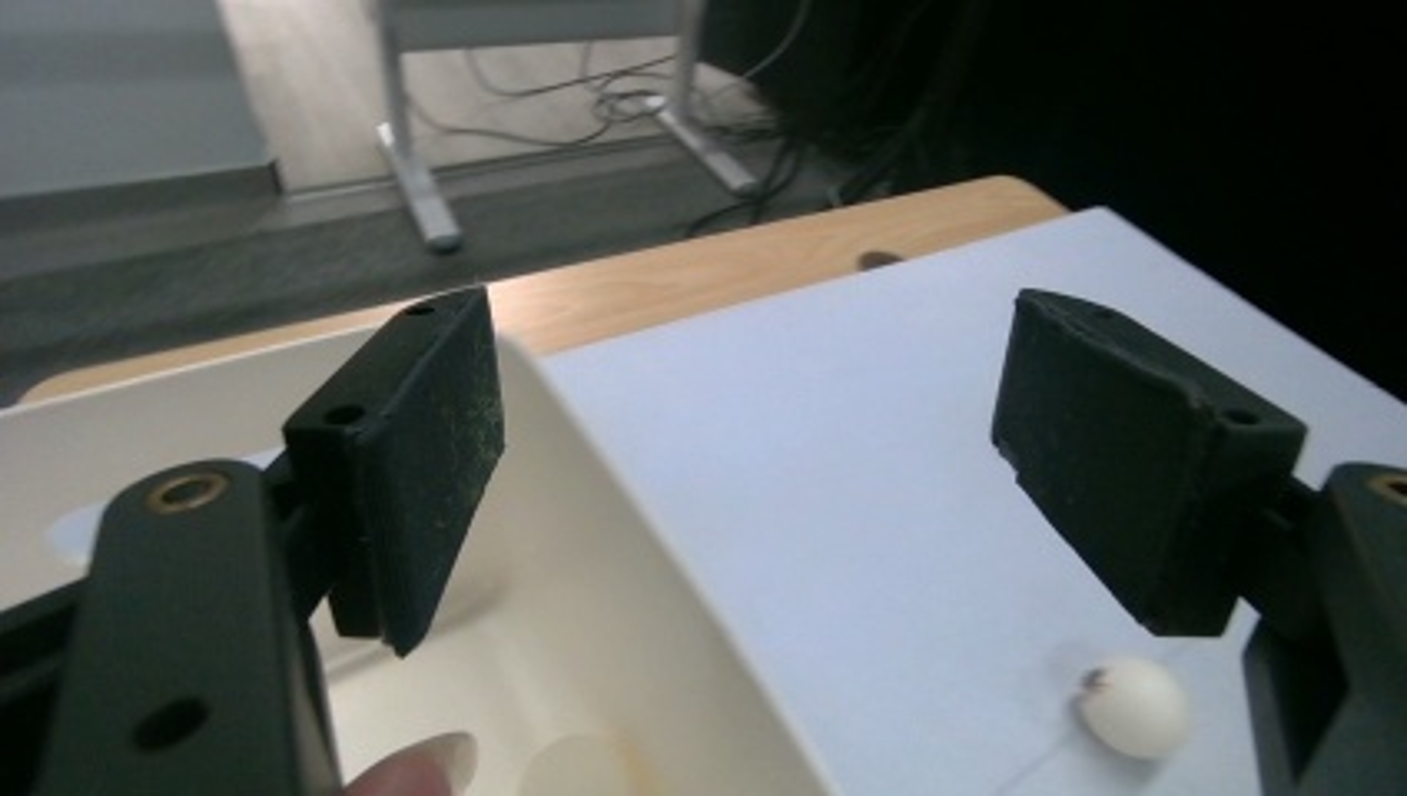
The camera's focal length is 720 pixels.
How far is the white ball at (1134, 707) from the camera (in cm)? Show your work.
True size: about 3.8 cm
Edges: (1102, 740), (1168, 674)
Apparent size = sqrt((1168 - 1102)^2 + (740 - 674)^2) = 93 px
Depth = focal length * true size / apparent size = 720 * 3.8 / 93 = 29.4 cm
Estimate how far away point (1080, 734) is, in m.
0.31
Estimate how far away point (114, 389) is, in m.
0.18
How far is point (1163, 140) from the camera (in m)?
1.27
